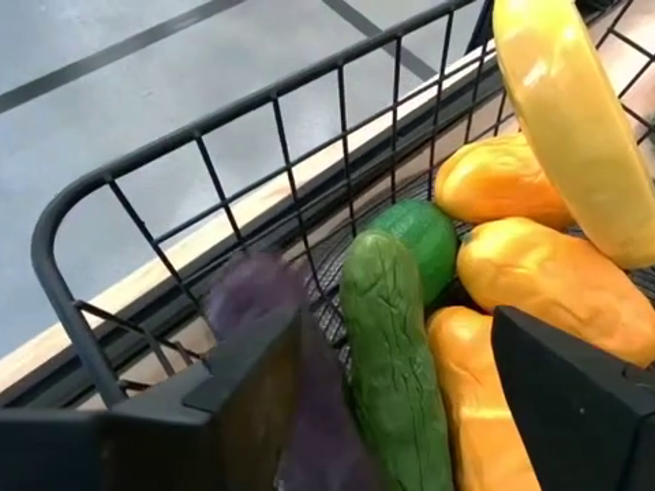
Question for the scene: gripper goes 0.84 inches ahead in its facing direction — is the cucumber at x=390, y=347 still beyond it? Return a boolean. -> true
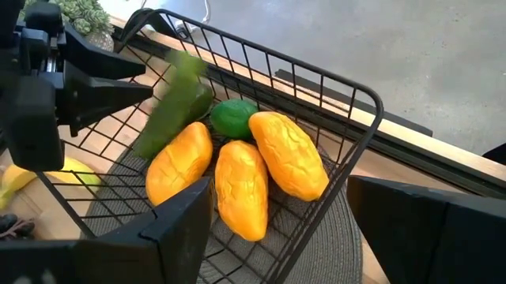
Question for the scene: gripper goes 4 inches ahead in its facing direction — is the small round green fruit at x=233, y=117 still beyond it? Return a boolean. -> true
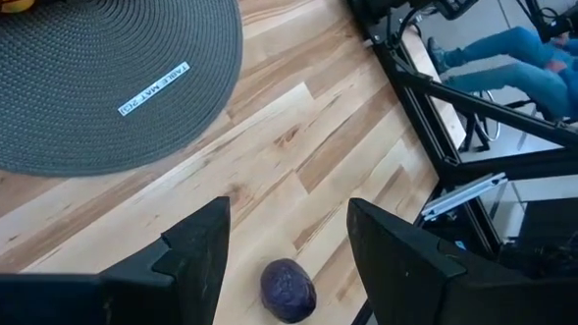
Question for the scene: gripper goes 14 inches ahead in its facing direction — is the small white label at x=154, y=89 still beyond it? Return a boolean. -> false
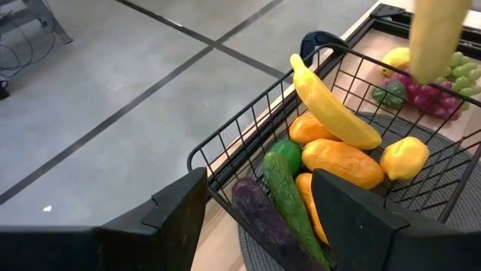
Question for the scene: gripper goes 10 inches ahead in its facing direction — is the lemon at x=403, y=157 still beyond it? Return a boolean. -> false
